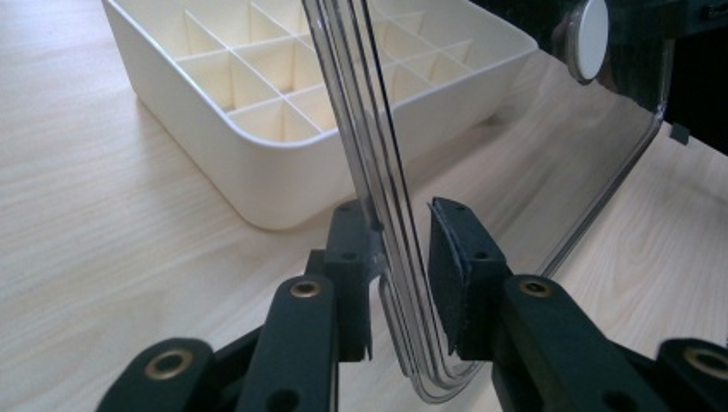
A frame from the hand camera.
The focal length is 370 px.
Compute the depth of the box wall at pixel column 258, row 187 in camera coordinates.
194 mm or so.

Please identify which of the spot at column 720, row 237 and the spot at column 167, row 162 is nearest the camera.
Pretty sure it's the spot at column 167, row 162.

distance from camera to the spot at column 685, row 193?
Somewhere near 371 mm.

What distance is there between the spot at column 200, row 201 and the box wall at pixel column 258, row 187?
About 61 mm apart.

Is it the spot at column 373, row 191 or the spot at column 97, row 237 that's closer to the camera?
The spot at column 373, row 191 is closer.

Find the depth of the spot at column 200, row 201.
It's 232 mm away.

